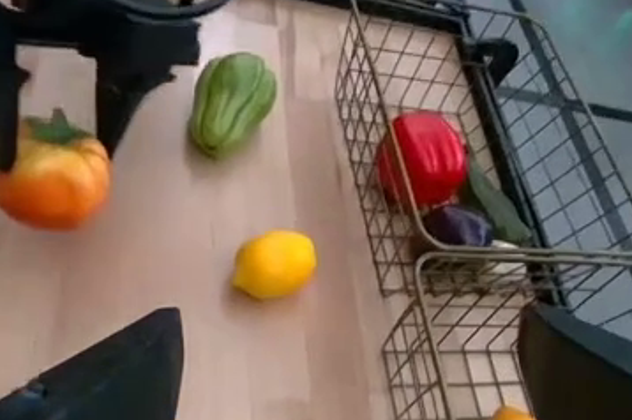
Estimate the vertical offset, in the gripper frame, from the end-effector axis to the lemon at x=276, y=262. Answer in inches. down by 4 inches
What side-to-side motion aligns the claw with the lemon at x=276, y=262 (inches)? left by 1 inch
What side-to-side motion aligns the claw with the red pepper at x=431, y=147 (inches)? right by 4 inches
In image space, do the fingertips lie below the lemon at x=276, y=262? yes
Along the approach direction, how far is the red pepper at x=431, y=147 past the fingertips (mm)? around 422 millimeters
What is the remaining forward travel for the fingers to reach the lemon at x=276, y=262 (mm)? around 310 millimeters
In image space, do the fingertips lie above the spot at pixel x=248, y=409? yes
